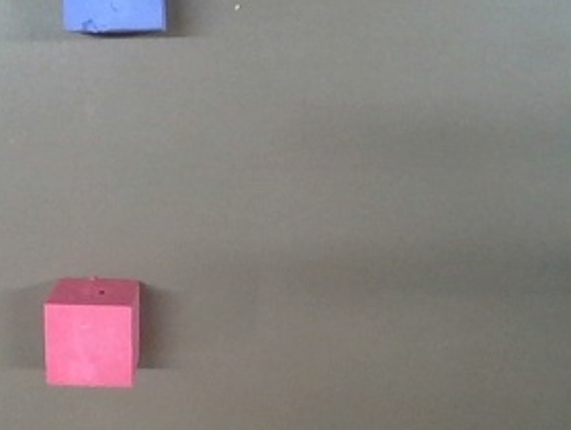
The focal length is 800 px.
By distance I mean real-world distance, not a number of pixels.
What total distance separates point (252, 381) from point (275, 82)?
0.225m

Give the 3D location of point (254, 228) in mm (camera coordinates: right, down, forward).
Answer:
(-24, 10, 581)

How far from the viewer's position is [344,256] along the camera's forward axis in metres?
0.592

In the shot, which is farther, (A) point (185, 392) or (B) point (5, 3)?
(A) point (185, 392)

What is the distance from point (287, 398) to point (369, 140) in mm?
205

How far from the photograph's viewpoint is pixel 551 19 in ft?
1.878

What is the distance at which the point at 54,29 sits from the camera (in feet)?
1.761

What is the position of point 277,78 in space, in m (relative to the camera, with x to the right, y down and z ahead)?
(-0.007, -0.095, 0.560)

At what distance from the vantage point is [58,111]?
0.548 metres

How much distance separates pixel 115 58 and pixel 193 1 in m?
0.066

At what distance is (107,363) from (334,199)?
0.653 ft

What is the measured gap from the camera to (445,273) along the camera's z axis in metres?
0.603

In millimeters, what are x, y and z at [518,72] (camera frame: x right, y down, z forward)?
(159, -98, 578)

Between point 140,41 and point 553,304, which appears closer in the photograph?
point 140,41

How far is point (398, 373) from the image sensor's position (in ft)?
2.020

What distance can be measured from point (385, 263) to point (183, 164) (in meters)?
0.165

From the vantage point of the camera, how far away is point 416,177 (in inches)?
23.06

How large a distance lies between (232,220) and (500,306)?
21.0 centimetres

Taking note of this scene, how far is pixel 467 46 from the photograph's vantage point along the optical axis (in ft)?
1.870

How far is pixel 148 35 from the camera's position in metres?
0.545
